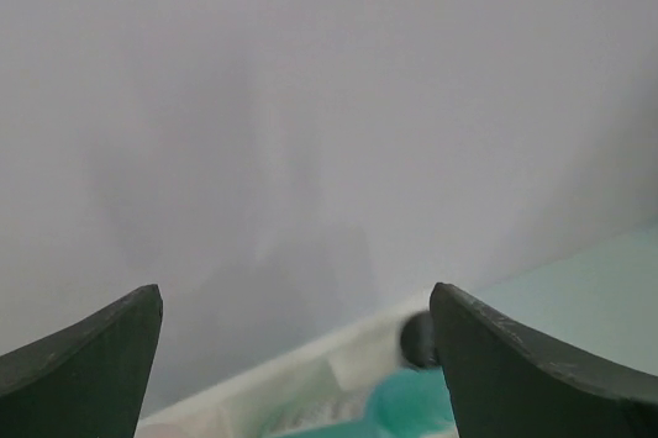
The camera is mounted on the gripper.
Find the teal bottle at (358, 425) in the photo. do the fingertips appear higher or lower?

higher

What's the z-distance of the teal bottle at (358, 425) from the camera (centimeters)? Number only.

17.5

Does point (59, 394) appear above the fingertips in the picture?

no

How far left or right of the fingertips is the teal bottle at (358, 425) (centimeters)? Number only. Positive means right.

2.3

